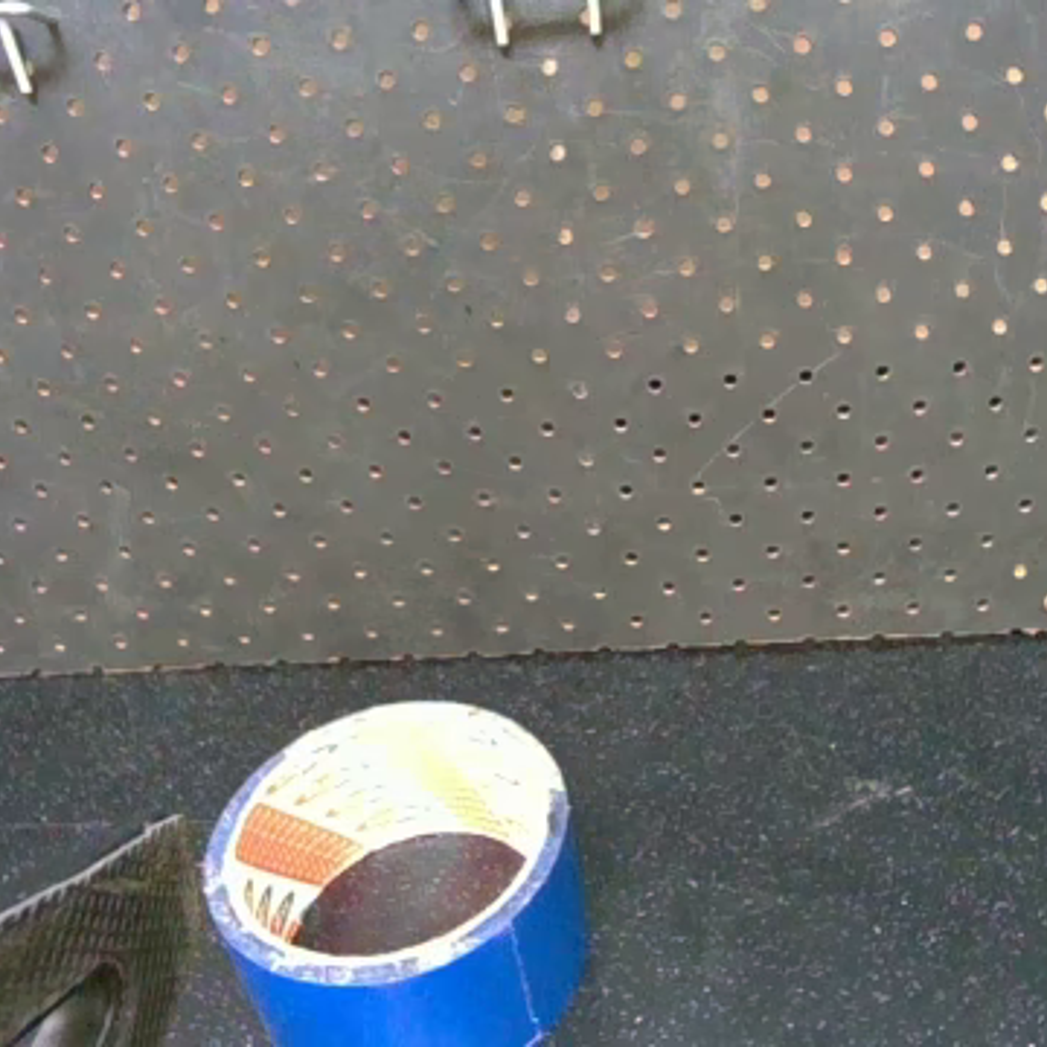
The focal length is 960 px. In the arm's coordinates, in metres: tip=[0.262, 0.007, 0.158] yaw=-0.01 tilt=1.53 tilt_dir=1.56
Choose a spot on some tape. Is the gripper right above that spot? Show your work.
Tape: at (402, 876)
Going straight down, the gripper lands: below the picture
Offset right in the picture: about -0.088 m
Offset up in the picture: about 0.131 m
Picture right, in the arm's axes = (cos(yaw), sin(yaw)) = (cos(-0.01), sin(-0.01)) = (1.000, -0.010)
Picture up, in the arm's axes = (-sin(yaw), cos(yaw)) = (0.010, 1.000)
Move = offset right * picture right + offset up * picture up = -0.088 * (1.000, -0.010) + 0.131 * (0.010, 1.000) = (-0.087, 0.132) m
Target = tip + move = (0.262, 0.007) + (-0.087, 0.132) = (0.175, 0.139) m
Length of the move = sqrt((-0.087)^2 + 0.132^2) = 0.158 m
Lined up (within 0.02 m)? 0.158 >= 0.02, so no
